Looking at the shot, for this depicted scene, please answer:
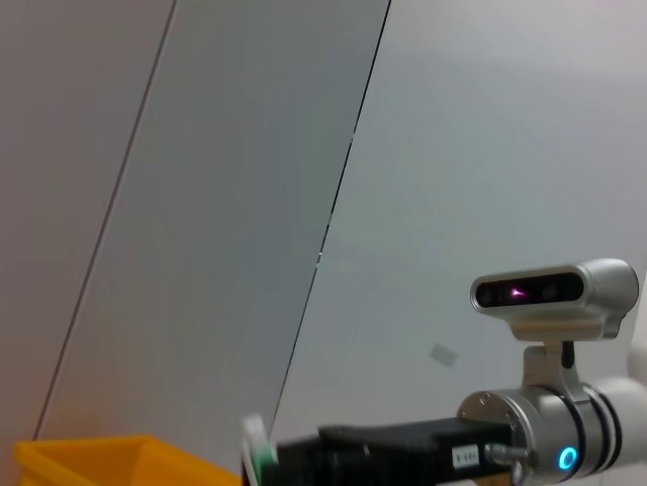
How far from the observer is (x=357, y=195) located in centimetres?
84.7

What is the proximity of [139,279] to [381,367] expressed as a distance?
377mm

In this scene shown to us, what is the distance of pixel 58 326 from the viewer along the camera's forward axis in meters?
0.47

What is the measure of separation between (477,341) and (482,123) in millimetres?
282

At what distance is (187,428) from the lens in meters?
0.65

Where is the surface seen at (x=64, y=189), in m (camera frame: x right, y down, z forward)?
(-0.182, -0.040, 0.447)

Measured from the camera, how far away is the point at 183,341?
2.006 feet

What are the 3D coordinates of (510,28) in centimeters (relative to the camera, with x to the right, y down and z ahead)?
(25.3, -28.5, 81.5)

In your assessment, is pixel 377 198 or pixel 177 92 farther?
pixel 377 198

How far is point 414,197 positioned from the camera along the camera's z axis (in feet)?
2.69

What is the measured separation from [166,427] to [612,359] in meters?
0.50

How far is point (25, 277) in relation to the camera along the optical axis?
1.423 ft

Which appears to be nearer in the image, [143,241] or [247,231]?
[143,241]

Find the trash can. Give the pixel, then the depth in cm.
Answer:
(91, 462), 49.7 cm

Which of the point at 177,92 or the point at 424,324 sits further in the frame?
the point at 424,324

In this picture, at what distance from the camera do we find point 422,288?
797 mm

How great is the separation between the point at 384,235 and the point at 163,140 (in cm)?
38.1

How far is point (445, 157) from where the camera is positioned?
0.81 meters
